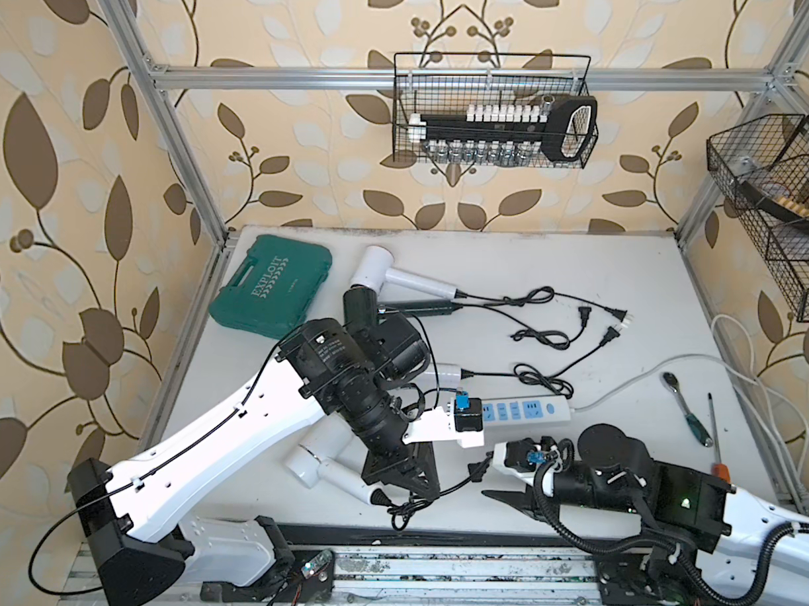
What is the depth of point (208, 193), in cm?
117.0
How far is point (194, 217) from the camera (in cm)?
116.2
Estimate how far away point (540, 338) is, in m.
1.029
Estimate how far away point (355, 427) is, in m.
0.541
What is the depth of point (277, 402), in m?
0.440
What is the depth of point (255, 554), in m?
0.606
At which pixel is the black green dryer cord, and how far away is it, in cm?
(550, 338), 103.2 cm
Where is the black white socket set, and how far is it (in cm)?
(559, 127), 84.8 cm
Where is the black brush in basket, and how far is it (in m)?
(806, 222), 0.761 m
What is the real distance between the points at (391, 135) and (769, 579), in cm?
76.8
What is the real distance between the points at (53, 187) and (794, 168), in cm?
121.5
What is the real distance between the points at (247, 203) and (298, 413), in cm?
88.9
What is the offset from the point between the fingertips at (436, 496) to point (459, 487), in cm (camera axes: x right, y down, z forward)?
2.8, -0.8, 0.7
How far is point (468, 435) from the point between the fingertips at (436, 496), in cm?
11.1
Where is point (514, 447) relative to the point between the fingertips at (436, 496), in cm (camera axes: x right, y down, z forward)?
9.4, -6.3, -0.9
